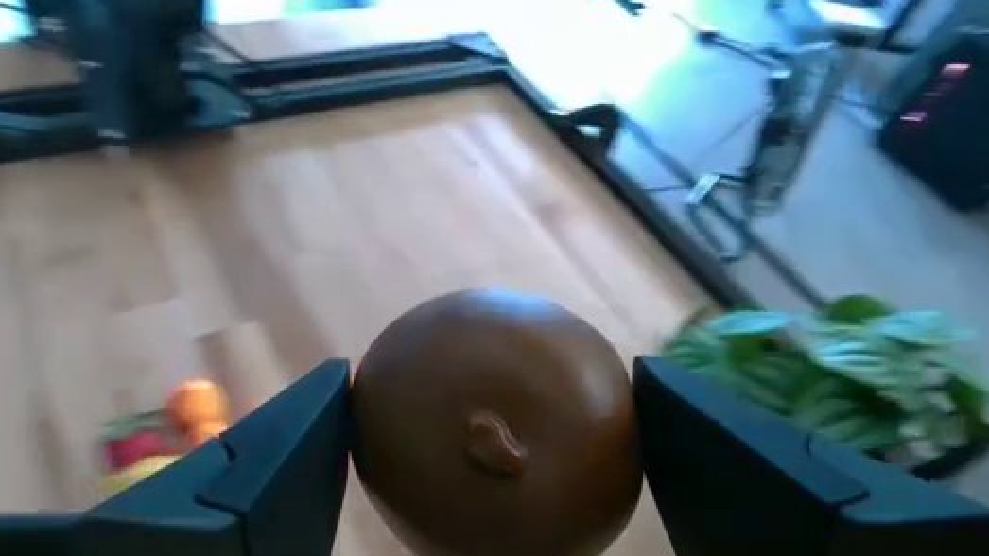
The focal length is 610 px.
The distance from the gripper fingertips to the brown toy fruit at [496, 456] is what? 30mm.
